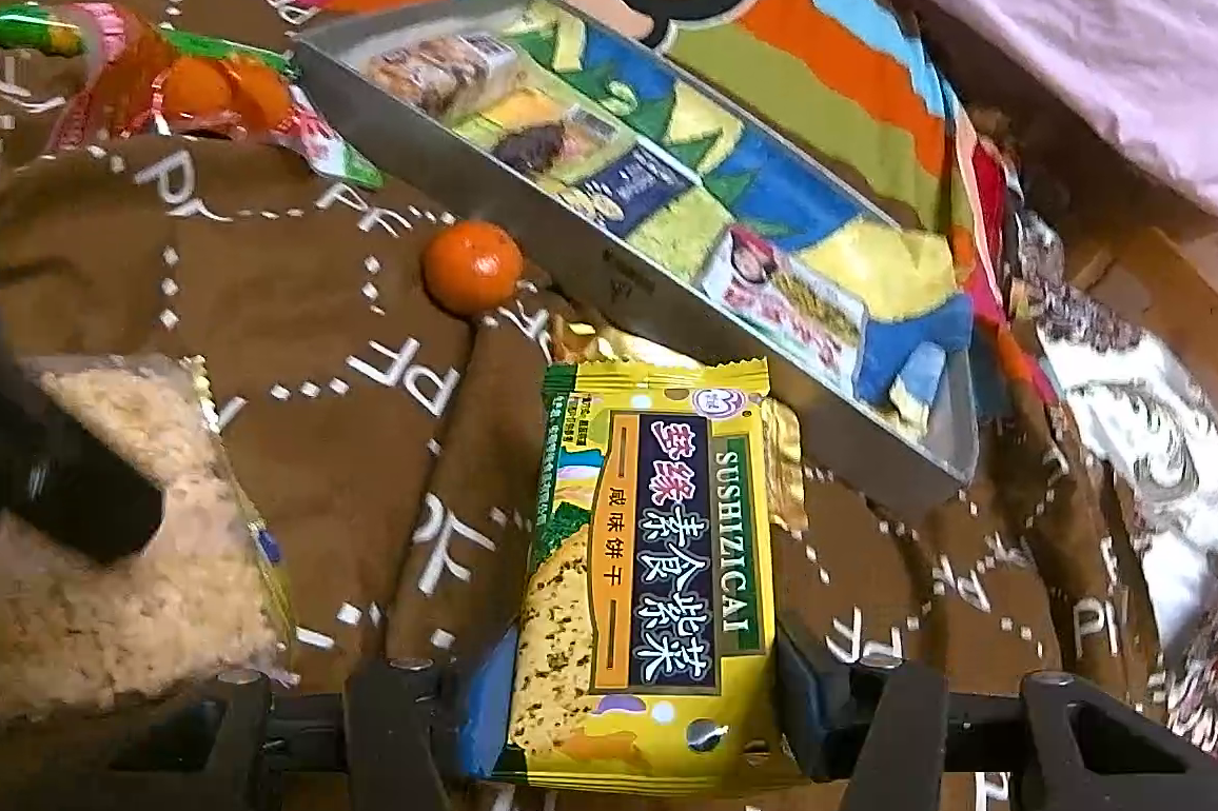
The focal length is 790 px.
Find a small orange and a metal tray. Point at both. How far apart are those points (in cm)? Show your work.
Small orange: pixel (470, 263), depth ~ 26.2 cm
Metal tray: pixel (909, 477), depth ~ 31.7 cm
Offset across the image ~ 18.7 cm
Depth offset = 31.7 - 26.2 = 5.5 cm
Distance = sqrt(offset across the image**2 + depth offset**2) = sqrt(18.7**2 + 5.5**2) = 19.5 cm
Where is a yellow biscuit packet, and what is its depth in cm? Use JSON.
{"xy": [646, 610], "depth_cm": 13.7}
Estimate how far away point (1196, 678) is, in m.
0.284
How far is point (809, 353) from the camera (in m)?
0.368
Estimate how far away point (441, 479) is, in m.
0.208
